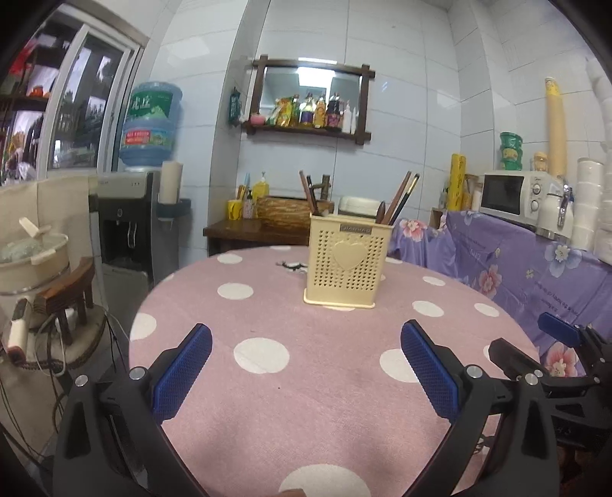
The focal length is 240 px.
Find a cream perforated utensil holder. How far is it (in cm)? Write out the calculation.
Pixel: (347, 247)
Opposite edges: (309, 258), (383, 264)
Size in the image = sqrt((383 - 309)^2 + (264 - 258)^2) = 74 px
True size ≈ 12.9 cm
Depth = focal length * true size / size in the image = 240 * 12.9 / 74 = 41.8 cm
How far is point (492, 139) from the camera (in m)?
0.93
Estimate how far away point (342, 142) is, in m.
1.30
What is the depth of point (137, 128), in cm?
66.3
